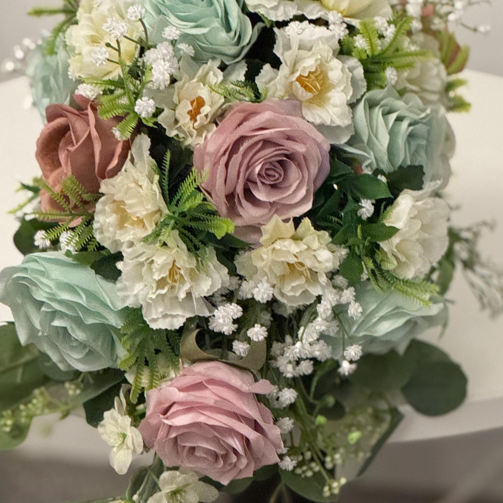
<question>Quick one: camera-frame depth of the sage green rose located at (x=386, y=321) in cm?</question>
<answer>58.2</answer>
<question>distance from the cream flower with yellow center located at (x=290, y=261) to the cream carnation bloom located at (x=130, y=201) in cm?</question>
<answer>9.9</answer>
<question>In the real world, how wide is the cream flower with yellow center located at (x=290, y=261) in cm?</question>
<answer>5.9</answer>
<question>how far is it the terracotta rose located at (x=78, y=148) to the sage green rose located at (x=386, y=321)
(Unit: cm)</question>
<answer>22.5</answer>
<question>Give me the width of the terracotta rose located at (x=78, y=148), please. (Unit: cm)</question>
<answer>6.9</answer>
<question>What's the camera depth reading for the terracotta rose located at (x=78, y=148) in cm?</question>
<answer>53.2</answer>
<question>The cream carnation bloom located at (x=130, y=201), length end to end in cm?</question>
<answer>6.8</answer>
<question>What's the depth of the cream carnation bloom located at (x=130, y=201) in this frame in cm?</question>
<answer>51.0</answer>
